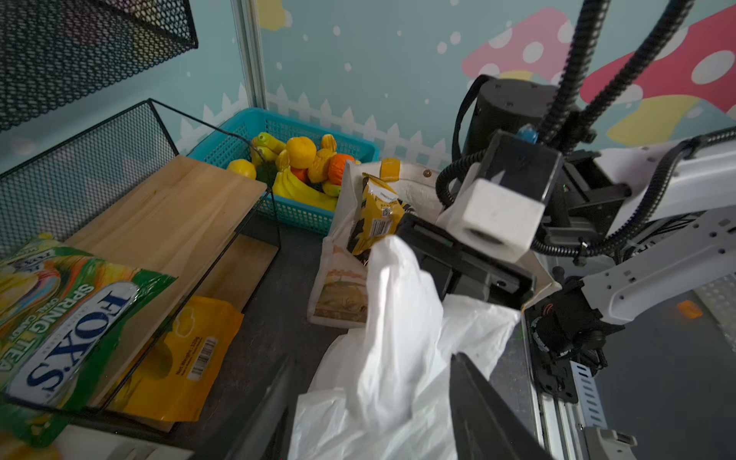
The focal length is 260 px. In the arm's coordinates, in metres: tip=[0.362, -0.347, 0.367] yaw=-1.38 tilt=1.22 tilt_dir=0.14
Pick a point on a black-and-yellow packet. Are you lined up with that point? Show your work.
Black-and-yellow packet: at (377, 215)
Going straight down, the gripper lands at: (329, 451)
Error right in the image ≈ 0.035 m
Error up in the image ≈ 0.235 m
Image right, in the arm's axes = (cos(yaw), sin(yaw)) = (cos(-1.38), sin(-1.38)) = (0.190, -0.982)
Image up, in the arm's axes = (-sin(yaw), cos(yaw)) = (0.982, 0.190)
Move = error right * image right + error up * image up = 0.035 * (0.190, -0.982) + 0.235 * (0.982, 0.190) = (0.237, 0.010) m
Goal = tip + move = (0.362, -0.347) + (0.237, 0.010) = (0.599, -0.337) m
Distance to move = sqrt(0.237^2 + 0.010^2) = 0.237 m
Lined up (within 0.02 m)? 0.237 >= 0.02, so no
